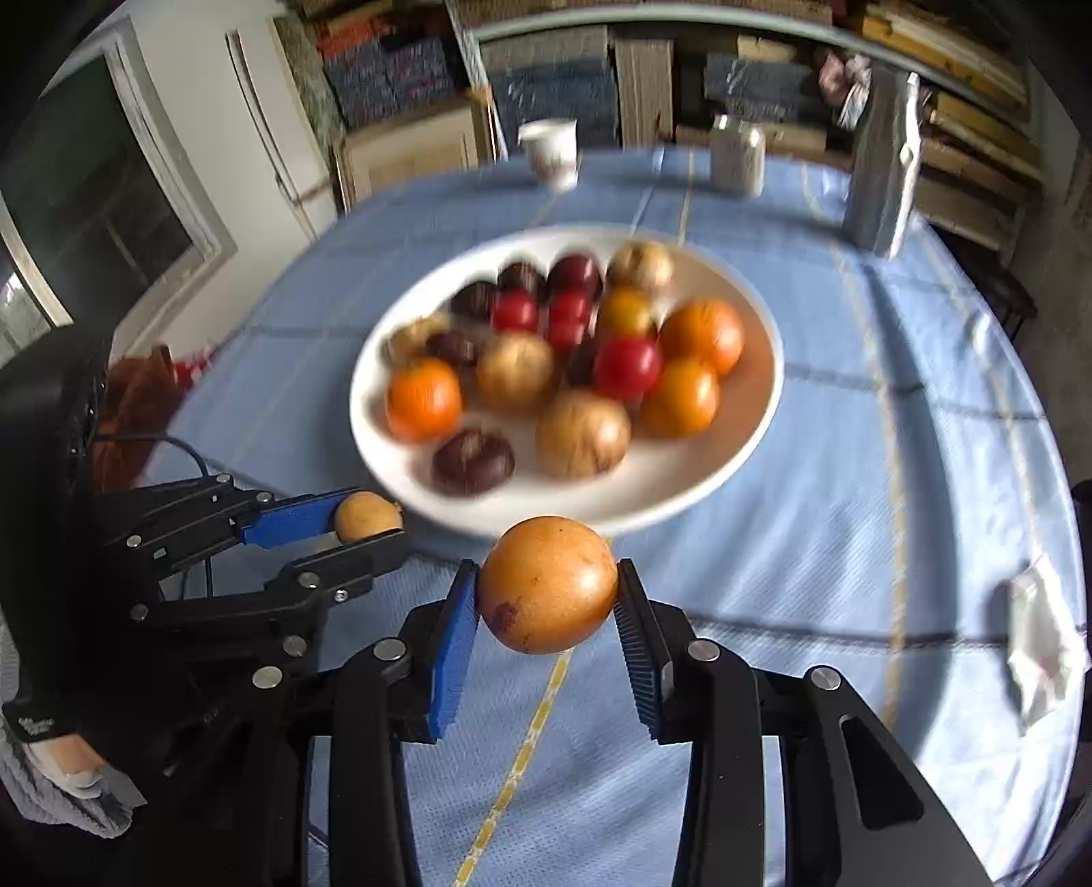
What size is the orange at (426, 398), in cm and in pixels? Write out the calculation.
Physical span ~ 4.2 cm
Endpoints: (385, 407), (460, 392)
Apparent span = sqrt((460 - 385)**2 + (407 - 392)**2) = 76 px
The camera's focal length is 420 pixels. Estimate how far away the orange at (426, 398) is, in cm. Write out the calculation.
Depth = focal length * physical span / apparent span = 420 * 4.2 / 76 = 23.2 cm
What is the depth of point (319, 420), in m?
0.29
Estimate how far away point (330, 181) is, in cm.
119.2
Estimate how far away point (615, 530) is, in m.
0.16
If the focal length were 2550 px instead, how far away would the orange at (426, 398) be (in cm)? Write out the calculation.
Depth = focal length * physical span / apparent span = 2550 * 4.2 / 76 = 140.9 cm
